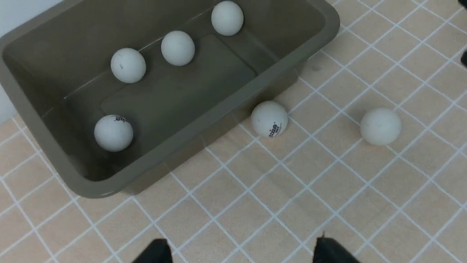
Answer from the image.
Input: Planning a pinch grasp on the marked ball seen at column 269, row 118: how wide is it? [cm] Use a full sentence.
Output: The marked ball seen at column 269, row 118 is approximately 4.0 centimeters in width.
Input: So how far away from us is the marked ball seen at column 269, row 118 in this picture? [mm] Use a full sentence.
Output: The range from the camera to the marked ball seen at column 269, row 118 is 420 millimeters.
